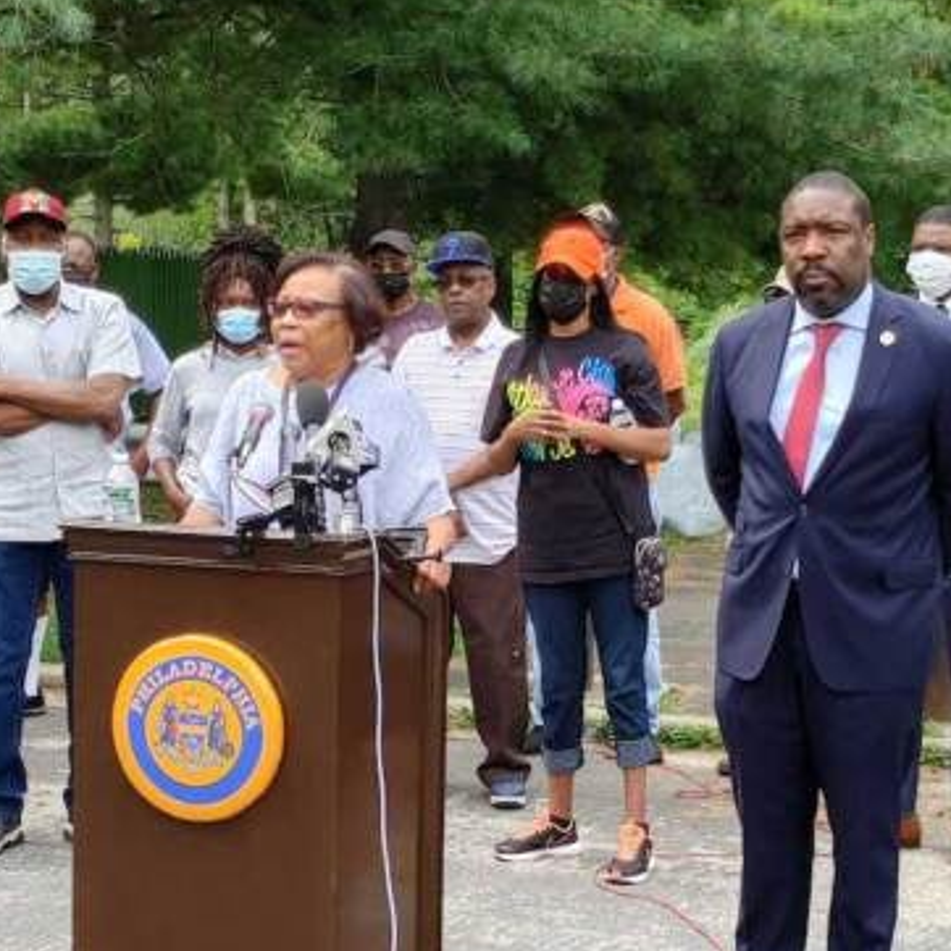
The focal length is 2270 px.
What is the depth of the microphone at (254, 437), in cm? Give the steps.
Opposite edges: (269, 403), (236, 464)
True size across the view ≈ 17.2 cm
Apparent size = √((269 − 236)² + (464 − 403)²) = 69 px
Distance from the camera = focal length × true size / apparent size = 2270 × 17.2 / 69 = 565.9 cm
